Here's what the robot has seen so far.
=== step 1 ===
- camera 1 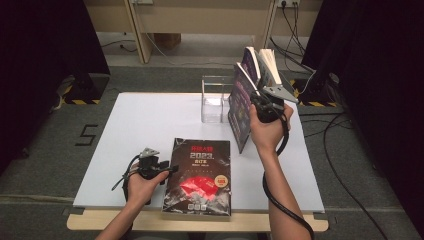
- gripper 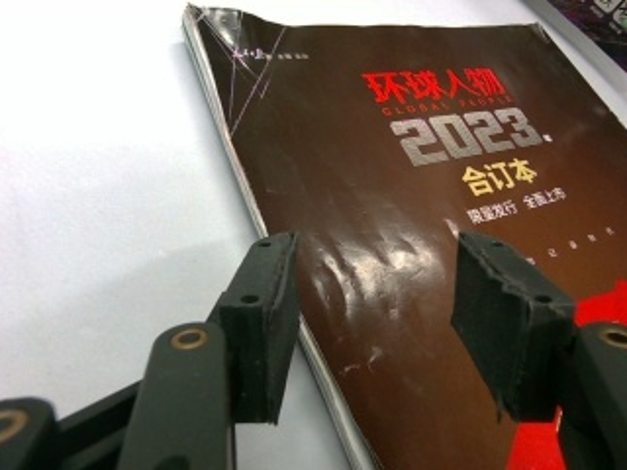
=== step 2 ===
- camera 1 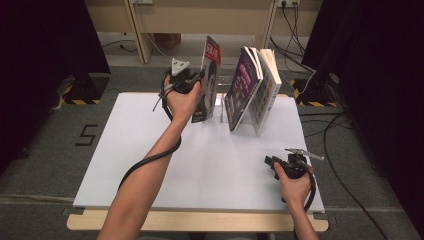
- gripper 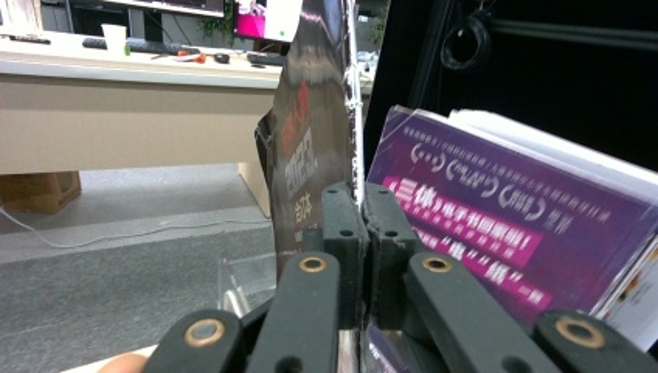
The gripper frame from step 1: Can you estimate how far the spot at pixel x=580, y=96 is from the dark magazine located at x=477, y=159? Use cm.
10.1 cm
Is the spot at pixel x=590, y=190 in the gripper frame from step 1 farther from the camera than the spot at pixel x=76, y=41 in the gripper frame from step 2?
No
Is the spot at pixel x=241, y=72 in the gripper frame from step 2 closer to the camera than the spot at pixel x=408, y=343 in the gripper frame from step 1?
No
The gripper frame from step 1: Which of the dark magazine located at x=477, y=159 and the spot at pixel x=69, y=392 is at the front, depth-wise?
The spot at pixel x=69, y=392
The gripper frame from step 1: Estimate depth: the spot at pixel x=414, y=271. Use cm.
13.8 cm
